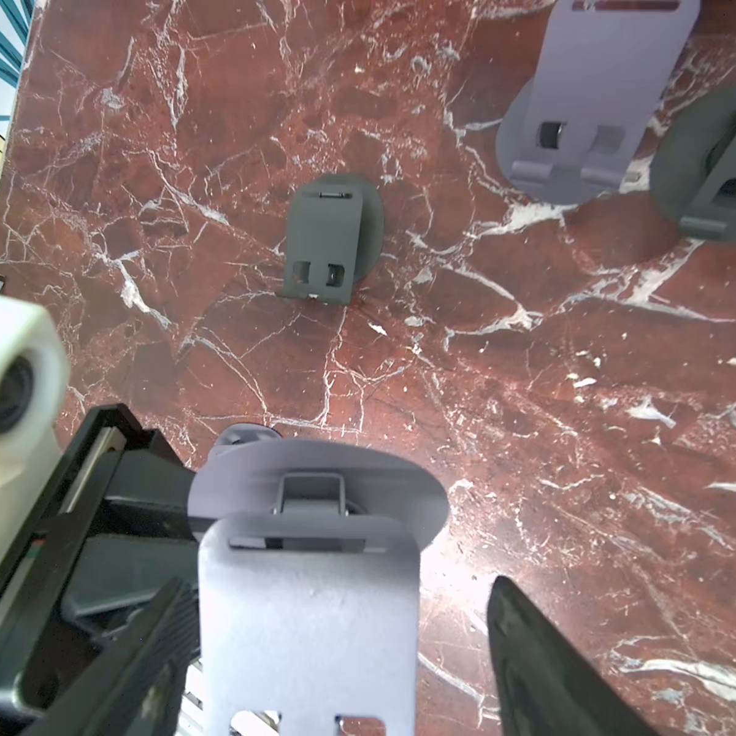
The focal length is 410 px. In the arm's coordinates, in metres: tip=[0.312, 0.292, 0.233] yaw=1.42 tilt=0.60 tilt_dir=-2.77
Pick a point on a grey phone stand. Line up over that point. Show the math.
Grey phone stand: pixel (581, 111)
Going straight down, the gripper lands at: (338, 598)
Error right in the image ≈ 0.083 m
Error up in the image ≈ 0.180 m
Image right, in the arm's axes = (cos(yaw), sin(yaw)) = (cos(1.42), sin(1.42)) = (0.150, 0.989)
Image up, in the arm's axes = (-sin(yaw), cos(yaw)) = (-0.989, 0.150)
Move = error right · image right + error up · image up = 0.083 · (0.150, 0.989) + 0.180 · (-0.989, 0.150) = (-0.166, 0.109) m
New position = tip + move = (0.312, 0.292) + (-0.166, 0.109) = (0.146, 0.401) m
Length of the move = √((-0.166)² + 0.109²) = 0.199 m
Lined up to begin with (within 0.02 m)? 0.199 ≥ 0.02, so no
